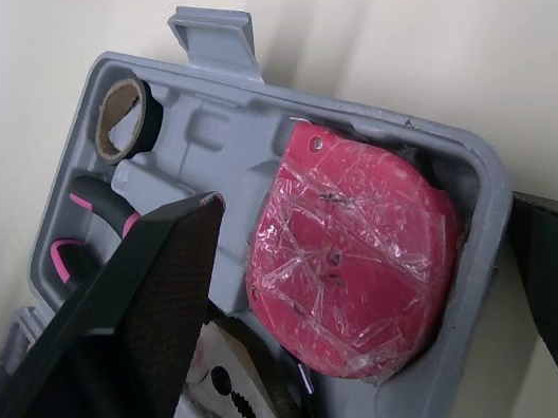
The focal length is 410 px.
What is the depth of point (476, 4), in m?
0.113
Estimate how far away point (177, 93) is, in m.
0.172
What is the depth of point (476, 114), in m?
0.106
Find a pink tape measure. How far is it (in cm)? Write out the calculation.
Pixel: (352, 259)
Opposite edges: (312, 369), (391, 152)
Apparent size = sqrt((391 - 312)**2 + (369 - 152)**2) = 231 px
True size ~ 5.5 cm
Distance = focal length * true size / apparent size = 410 * 5.5 / 231 = 9.8 cm
